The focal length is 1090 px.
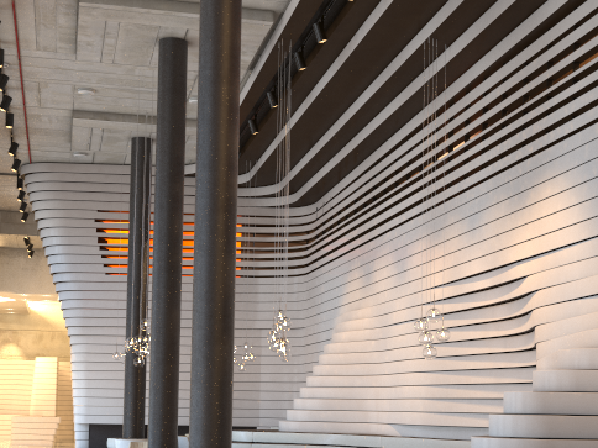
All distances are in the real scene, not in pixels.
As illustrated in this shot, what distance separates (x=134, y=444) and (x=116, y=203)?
25.2 ft

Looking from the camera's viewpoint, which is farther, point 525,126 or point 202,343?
point 525,126

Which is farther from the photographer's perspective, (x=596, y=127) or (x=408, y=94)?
(x=408, y=94)

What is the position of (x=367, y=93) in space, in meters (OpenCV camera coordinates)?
(0.96, -1.81, 15.42)

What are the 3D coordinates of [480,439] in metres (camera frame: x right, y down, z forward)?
(1.40, 1.67, 8.28)

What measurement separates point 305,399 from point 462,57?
6.49m

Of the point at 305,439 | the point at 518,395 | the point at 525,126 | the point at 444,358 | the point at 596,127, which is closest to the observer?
the point at 518,395

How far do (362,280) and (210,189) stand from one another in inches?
321

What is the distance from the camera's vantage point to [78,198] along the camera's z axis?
22.3 meters

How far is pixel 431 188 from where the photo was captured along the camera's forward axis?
568 inches

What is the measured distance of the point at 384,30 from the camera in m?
13.2

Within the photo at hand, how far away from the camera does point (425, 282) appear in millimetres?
14421

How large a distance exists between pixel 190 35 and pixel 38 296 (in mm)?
22373

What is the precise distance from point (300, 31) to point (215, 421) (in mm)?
6157

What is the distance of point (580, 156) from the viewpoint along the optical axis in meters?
10.3

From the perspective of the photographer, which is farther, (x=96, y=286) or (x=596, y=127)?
(x=96, y=286)

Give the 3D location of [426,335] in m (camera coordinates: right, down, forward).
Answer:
(1.44, 1.25, 12.14)

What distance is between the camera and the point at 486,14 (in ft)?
39.2

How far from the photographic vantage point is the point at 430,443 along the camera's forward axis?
14217mm

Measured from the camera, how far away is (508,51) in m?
12.2

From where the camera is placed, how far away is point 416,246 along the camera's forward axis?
48.8ft

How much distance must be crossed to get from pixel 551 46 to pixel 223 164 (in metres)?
3.91

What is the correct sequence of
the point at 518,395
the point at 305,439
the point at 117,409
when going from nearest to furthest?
the point at 518,395
the point at 305,439
the point at 117,409
